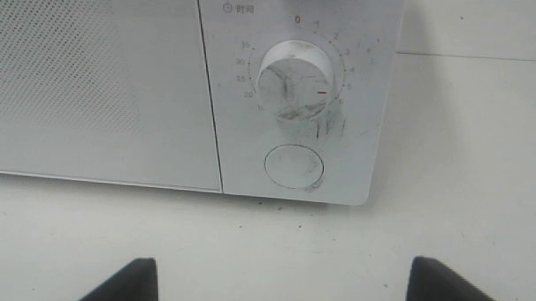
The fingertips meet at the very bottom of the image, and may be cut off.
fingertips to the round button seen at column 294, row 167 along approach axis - 14.6 centimeters
